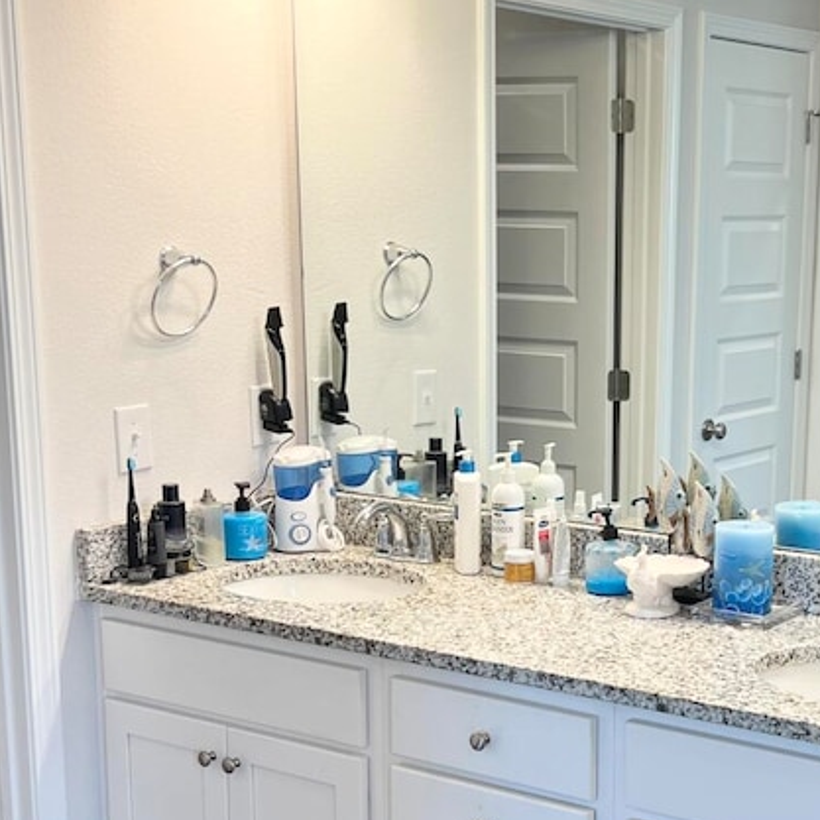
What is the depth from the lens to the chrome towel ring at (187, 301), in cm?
294.9
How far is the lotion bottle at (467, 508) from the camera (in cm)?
293.6
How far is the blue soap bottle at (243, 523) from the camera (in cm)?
303.1
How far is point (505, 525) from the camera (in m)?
2.89
